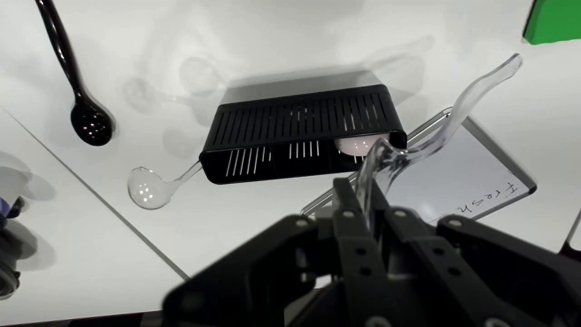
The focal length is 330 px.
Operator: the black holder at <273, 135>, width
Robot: ~0.115 metres
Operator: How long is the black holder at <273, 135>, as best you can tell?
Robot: ~0.237 metres
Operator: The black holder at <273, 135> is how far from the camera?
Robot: ~0.405 metres
